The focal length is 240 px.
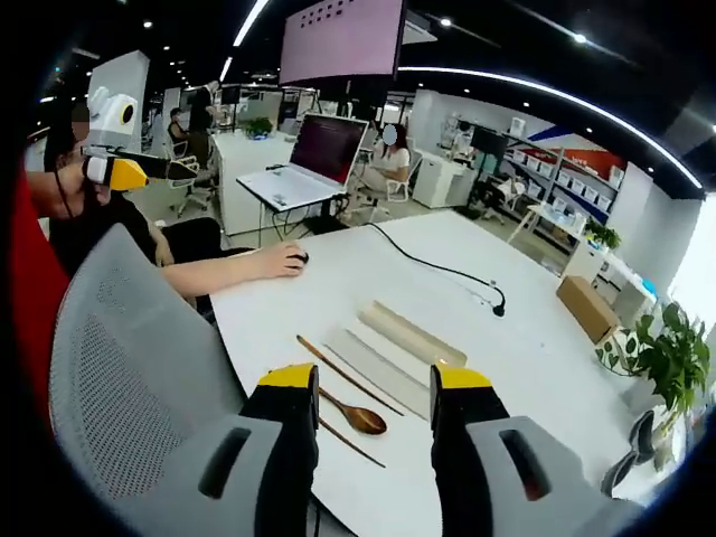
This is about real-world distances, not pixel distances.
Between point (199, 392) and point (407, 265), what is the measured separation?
599 mm

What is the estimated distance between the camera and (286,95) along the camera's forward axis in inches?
148.53

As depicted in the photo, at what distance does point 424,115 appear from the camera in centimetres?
539.0

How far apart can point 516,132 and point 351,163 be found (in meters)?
5.98

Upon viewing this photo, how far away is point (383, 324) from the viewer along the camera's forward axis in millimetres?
465

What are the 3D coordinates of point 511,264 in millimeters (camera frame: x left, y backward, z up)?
(-579, -845, -14)

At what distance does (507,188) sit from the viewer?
3.89 metres

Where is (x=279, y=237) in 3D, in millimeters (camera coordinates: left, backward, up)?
(883, -2166, 226)

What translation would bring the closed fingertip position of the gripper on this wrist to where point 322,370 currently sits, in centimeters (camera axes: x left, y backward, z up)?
(9.1, -23.2, -12.8)

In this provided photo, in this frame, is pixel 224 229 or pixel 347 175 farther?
pixel 224 229

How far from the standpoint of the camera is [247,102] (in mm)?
3567

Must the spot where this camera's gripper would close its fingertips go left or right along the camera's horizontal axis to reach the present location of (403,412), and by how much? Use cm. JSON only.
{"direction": "right", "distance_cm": 4.1}

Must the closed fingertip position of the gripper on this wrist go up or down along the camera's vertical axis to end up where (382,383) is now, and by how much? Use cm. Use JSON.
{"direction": "down", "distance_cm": 15.0}

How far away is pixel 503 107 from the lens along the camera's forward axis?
14.724 feet

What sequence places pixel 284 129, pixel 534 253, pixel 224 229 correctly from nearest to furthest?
pixel 224 229 < pixel 534 253 < pixel 284 129

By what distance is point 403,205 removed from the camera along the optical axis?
11.362ft

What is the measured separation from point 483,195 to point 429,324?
4.29 metres

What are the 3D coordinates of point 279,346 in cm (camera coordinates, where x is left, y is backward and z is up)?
(16.2, -38.0, -15.2)

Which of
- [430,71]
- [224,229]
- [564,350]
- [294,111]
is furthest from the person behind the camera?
[430,71]

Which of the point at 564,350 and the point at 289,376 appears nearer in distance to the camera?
the point at 289,376

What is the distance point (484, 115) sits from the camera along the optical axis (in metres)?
4.94

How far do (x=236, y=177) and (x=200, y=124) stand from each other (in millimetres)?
2415

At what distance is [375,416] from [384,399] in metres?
0.04

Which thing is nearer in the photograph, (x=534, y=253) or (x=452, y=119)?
(x=534, y=253)

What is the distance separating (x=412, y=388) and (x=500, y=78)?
16.964 ft

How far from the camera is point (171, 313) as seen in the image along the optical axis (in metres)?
0.25

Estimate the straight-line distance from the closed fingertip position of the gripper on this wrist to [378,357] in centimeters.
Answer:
30.1
